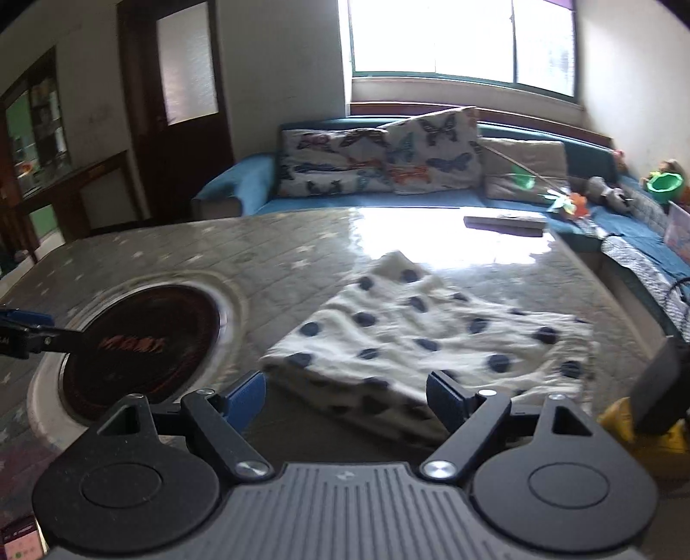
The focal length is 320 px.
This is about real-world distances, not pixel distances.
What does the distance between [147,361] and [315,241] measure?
28.1 cm

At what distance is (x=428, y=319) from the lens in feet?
0.918

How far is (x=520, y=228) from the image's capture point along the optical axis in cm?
46.2

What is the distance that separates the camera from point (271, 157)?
1610mm

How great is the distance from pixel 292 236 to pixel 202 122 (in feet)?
6.874

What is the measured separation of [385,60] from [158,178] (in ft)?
6.646

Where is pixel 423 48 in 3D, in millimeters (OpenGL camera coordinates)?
(611, 1958, -1886)

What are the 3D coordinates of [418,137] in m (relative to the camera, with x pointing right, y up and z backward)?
(0.389, 0.863, -1.529)

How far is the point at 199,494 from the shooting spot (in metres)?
0.046

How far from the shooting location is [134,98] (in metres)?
1.660

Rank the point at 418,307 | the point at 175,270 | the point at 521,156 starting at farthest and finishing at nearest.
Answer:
the point at 521,156 → the point at 175,270 → the point at 418,307

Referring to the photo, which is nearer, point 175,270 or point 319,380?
point 319,380

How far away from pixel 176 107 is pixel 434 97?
6.562 feet

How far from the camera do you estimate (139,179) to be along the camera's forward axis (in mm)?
2011

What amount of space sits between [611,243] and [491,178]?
0.727 m

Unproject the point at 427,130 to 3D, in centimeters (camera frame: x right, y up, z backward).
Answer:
(43.9, 90.3, -151.1)

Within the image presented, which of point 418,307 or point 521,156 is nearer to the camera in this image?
point 418,307

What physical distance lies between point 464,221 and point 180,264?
454 mm

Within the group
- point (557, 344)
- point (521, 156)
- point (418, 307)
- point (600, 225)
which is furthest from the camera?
point (521, 156)

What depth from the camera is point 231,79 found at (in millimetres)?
1595

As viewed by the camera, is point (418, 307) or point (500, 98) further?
point (500, 98)

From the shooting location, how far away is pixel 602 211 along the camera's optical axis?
130.7cm

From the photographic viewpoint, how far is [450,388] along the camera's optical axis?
11.3cm
